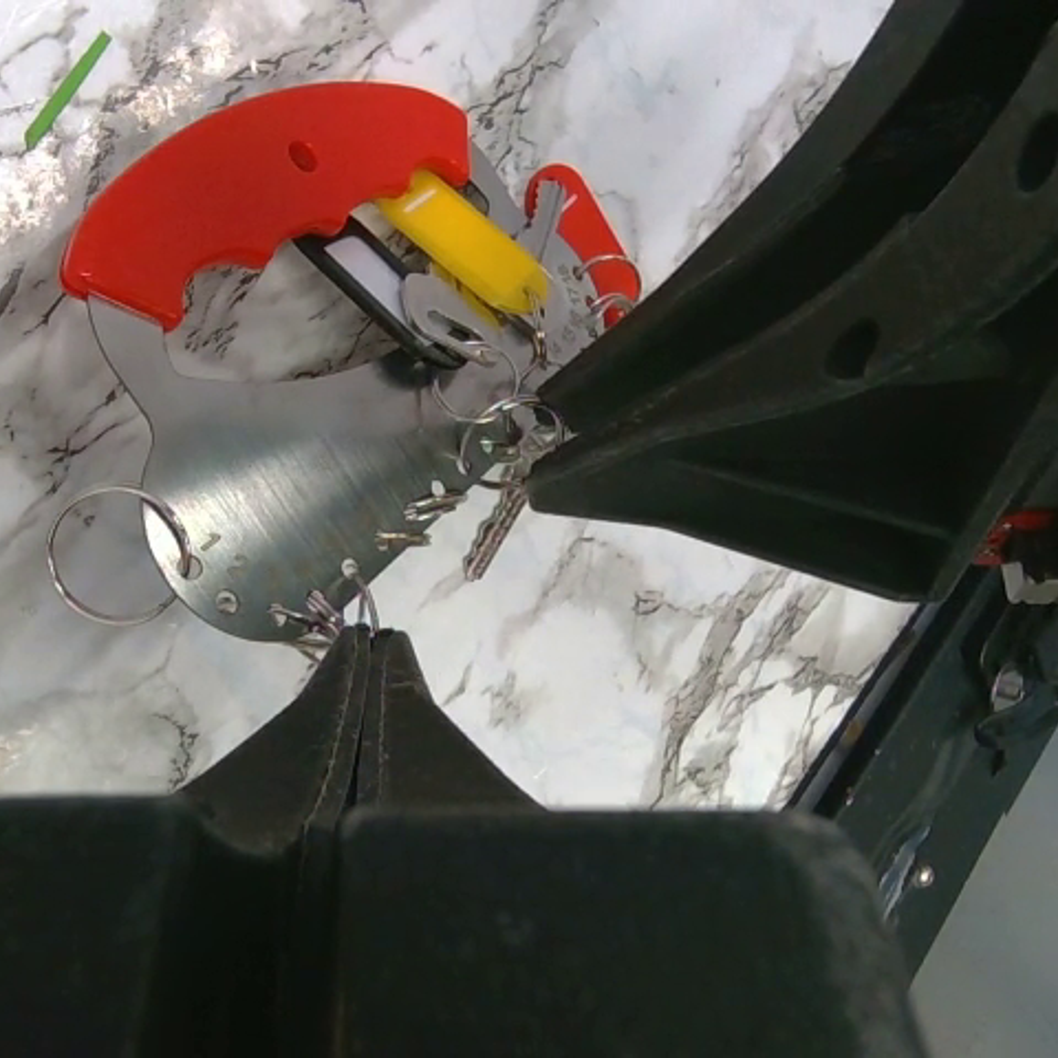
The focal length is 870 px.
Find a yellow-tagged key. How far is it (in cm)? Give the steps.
Position in the image: (433, 214)
Endpoints: (406, 192), (535, 302)
Apparent size = √((535 − 406)² + (302 − 192)²) = 170 px
Actual size ≈ 3.8 cm
Distance = focal length × actual size ÷ apparent size = 870 × 3.8 ÷ 170 = 19.4 cm
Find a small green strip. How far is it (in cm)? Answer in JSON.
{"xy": [84, 65], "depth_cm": 16.7}
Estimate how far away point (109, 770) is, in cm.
18.8
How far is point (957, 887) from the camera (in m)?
0.420
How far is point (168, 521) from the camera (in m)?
0.137
